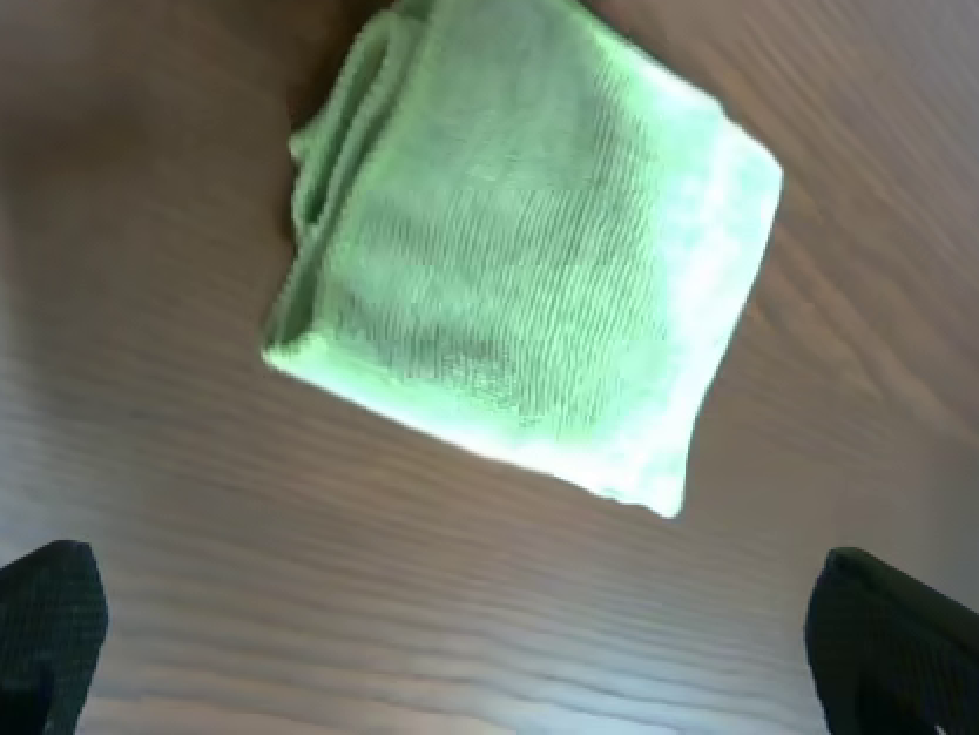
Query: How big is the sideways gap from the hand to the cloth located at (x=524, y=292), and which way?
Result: Right 1.8 cm
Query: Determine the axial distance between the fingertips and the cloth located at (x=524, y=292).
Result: Approximately 9.2 cm
